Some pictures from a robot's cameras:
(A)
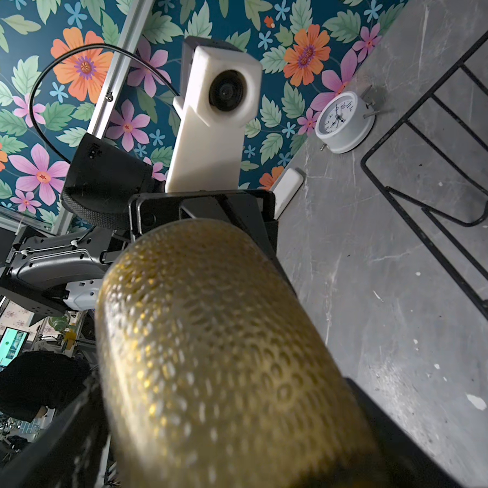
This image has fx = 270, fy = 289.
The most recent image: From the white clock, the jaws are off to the left as seen in the photo.
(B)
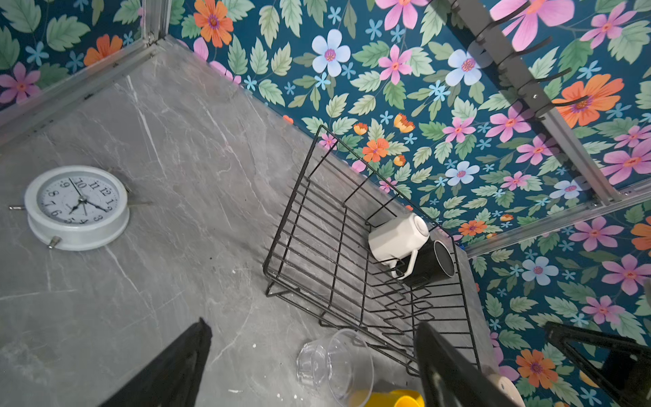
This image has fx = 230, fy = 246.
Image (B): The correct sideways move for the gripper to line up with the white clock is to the left.
